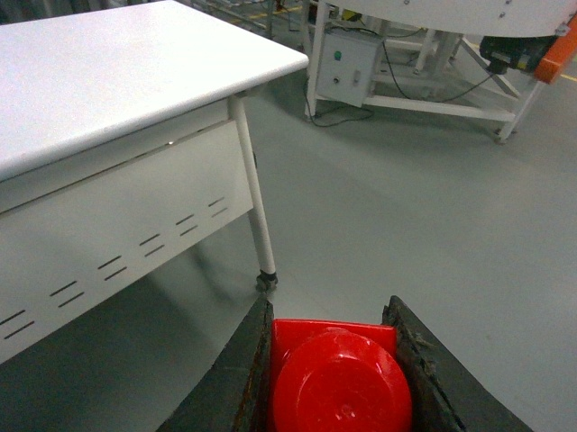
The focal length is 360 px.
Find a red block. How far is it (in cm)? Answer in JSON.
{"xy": [335, 376], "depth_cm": 7.0}
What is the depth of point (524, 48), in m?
1.658
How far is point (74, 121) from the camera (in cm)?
50.6
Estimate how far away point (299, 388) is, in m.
0.069
